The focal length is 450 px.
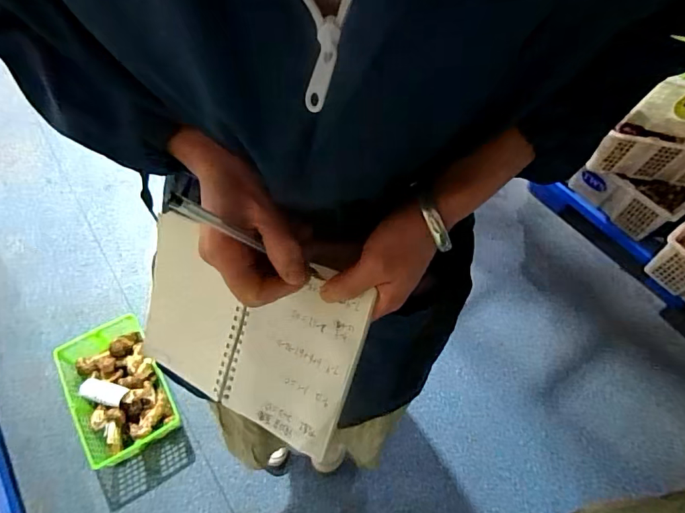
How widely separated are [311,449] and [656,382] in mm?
1322

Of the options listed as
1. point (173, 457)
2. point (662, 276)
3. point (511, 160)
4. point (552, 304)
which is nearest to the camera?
point (511, 160)

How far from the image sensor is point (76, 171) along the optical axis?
1516 mm

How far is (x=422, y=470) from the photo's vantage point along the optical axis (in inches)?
45.19

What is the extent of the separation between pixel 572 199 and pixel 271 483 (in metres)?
1.238

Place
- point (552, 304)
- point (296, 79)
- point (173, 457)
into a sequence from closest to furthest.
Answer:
point (296, 79)
point (173, 457)
point (552, 304)

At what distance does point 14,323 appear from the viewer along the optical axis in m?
1.266

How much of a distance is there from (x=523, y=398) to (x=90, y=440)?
1115mm

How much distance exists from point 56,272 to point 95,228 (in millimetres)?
172

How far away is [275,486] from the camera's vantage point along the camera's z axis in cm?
110.8

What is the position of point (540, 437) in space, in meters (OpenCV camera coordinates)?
(0.524, 0.480, 1.195)

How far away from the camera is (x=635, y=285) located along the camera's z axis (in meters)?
1.437

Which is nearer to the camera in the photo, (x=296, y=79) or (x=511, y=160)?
(x=296, y=79)

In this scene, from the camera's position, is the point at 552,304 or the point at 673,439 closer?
the point at 673,439

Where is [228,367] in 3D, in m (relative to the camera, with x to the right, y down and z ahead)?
(-0.099, 0.096, 0.391)

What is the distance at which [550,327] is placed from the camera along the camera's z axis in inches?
54.11

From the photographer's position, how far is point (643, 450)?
1.179 m

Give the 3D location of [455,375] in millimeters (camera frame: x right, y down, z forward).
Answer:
(317, 335, 1268)

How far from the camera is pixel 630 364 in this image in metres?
1.308

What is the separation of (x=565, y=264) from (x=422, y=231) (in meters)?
1.361

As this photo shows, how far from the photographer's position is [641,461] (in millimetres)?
1163

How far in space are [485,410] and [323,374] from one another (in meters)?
1.022

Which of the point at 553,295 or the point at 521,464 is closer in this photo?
the point at 521,464
